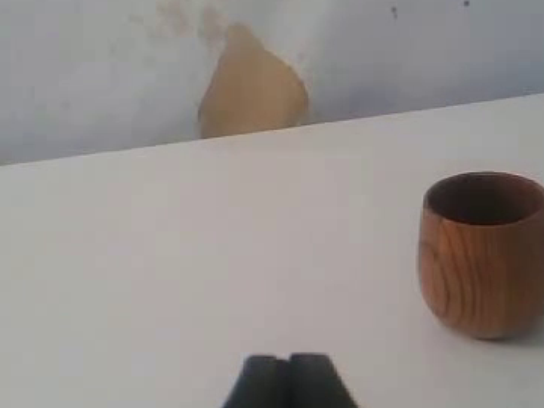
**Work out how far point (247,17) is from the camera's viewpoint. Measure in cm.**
It's 72cm away.

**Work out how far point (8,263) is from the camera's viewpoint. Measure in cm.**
It's 57cm away.

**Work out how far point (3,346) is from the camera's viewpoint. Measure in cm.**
It's 47cm away.

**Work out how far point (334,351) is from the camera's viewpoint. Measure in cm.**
It's 43cm away.

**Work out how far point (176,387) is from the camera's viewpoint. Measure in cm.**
It's 42cm away.

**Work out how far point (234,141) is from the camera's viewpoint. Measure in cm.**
It's 74cm away.

